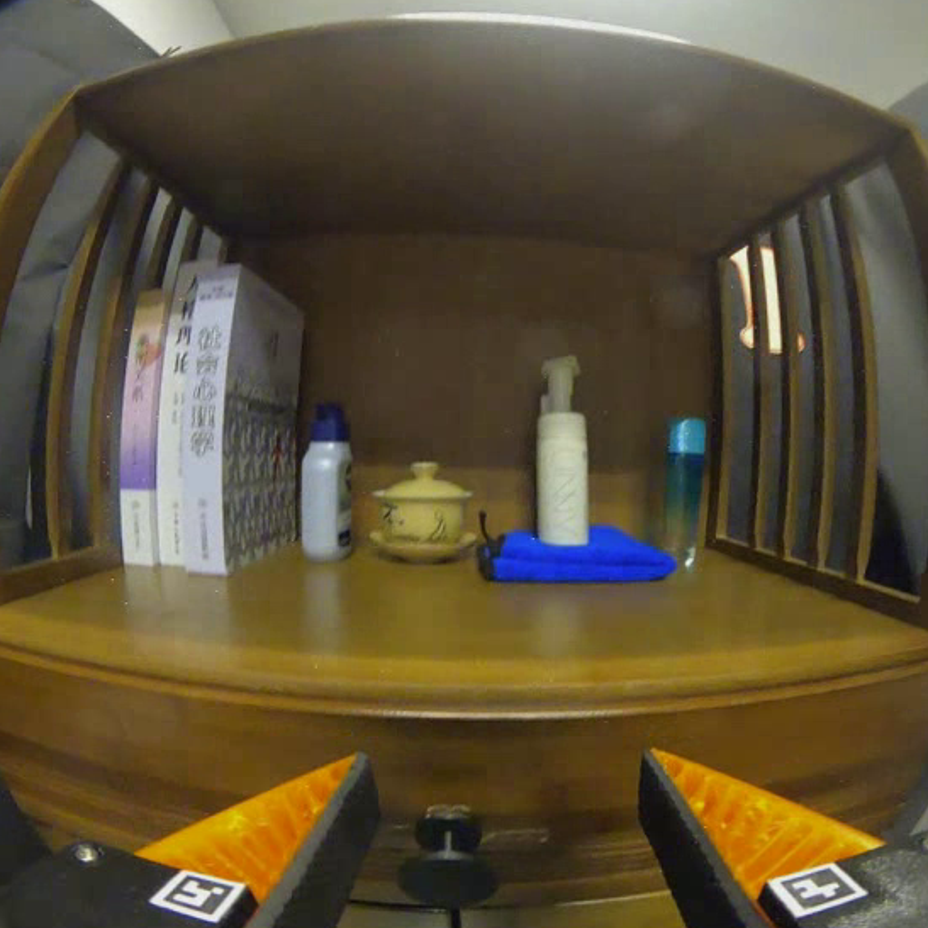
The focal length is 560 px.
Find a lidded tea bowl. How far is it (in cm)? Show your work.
Pixel: (423, 513)
Edges: (379, 510), (467, 510)
Size in pixels = 467 - 379 = 88 px
True size ≈ 6.9 cm
Distance = focal length × true size / size in pixels = 560 × 6.9 / 88 = 43.9 cm
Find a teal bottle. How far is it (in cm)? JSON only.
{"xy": [686, 484], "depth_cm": 46.5}
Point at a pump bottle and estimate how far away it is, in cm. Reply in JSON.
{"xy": [562, 462], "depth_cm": 45.9}
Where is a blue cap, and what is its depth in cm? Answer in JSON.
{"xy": [329, 423], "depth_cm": 41.2}
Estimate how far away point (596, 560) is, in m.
0.391
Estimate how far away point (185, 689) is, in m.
0.191
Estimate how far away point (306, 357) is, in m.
0.512
